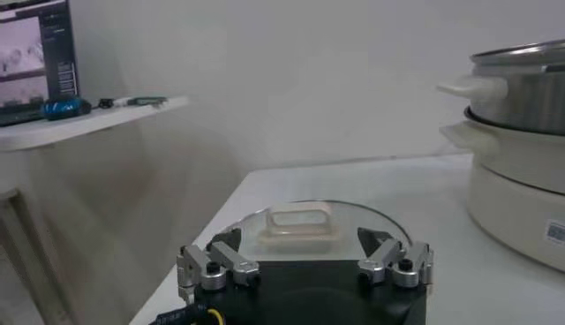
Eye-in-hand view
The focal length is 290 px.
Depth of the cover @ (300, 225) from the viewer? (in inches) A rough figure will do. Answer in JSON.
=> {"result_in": 15}
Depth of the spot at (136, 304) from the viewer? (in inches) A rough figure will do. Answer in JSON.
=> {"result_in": 38}
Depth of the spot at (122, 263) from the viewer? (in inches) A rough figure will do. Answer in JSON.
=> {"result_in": 36}
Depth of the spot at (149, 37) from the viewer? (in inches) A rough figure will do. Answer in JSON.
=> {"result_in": 27}
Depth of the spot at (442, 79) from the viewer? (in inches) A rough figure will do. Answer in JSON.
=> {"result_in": 24}
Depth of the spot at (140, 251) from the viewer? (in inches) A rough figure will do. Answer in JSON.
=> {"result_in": 35}
